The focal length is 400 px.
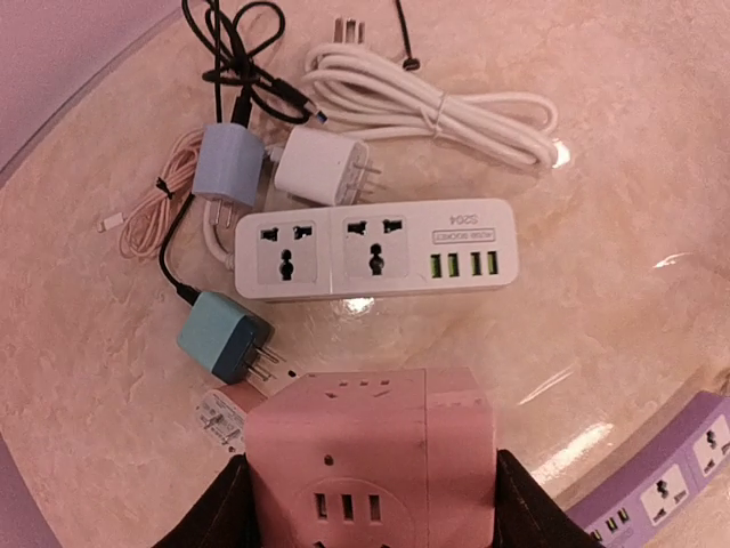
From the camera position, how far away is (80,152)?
0.28 meters

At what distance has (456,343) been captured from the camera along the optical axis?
23.8 cm

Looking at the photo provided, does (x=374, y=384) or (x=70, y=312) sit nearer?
(x=374, y=384)

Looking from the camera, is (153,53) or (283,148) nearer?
(283,148)

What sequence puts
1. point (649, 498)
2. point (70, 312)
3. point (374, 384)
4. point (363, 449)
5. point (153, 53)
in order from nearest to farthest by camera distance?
point (363, 449), point (374, 384), point (649, 498), point (70, 312), point (153, 53)

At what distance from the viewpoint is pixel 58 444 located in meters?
0.25

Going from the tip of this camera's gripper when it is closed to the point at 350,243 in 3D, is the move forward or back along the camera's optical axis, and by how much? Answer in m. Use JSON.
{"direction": "forward", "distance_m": 0.124}

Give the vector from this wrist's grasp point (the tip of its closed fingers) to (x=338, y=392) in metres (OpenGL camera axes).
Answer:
(-0.008, 0.021, -0.005)

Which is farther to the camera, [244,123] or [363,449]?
[244,123]

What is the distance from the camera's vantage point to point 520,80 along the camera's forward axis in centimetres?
25.4

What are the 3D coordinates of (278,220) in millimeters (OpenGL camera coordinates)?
(-49, 30, -223)

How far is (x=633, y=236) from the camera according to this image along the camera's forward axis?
235 millimetres

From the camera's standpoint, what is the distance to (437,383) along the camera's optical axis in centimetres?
9.8

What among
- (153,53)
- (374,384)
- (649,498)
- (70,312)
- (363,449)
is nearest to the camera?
(363,449)

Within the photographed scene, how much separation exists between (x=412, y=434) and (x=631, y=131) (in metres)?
0.29

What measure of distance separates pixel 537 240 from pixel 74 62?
0.42 m

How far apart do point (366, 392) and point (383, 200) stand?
0.562 ft

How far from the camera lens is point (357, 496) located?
0.08m

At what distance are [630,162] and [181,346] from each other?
12.91 inches

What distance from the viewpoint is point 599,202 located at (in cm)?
24.0

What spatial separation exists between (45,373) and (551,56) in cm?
48.3

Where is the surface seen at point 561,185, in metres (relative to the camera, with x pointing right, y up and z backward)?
(0.130, 0.059, -0.243)

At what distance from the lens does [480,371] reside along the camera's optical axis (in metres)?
0.23

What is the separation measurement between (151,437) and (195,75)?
10.92 inches

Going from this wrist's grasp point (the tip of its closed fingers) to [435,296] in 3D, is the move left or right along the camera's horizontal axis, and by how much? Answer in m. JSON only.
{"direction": "right", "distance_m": 0.040}

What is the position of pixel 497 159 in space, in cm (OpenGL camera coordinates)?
(8.6, 7.5, -24.7)

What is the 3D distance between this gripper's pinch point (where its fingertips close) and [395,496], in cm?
1.9
